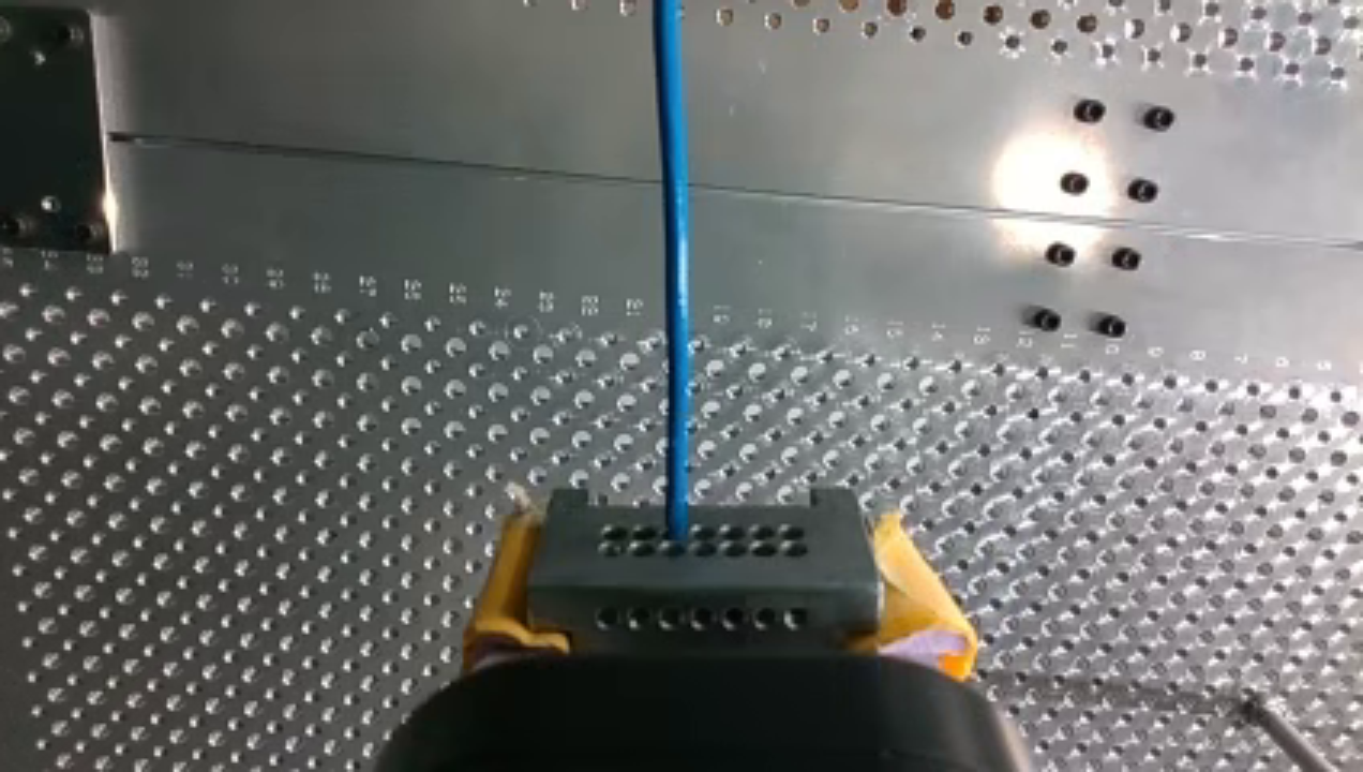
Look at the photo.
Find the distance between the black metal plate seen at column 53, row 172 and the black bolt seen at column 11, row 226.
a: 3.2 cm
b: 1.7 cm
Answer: a
